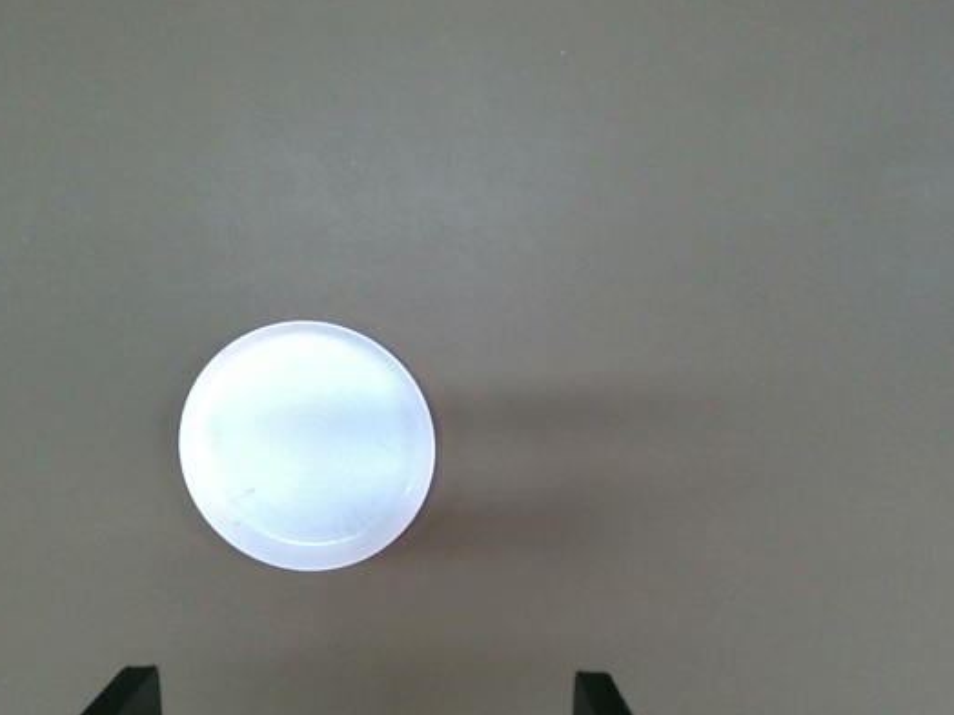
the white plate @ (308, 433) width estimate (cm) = 18.4
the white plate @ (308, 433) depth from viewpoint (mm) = 523
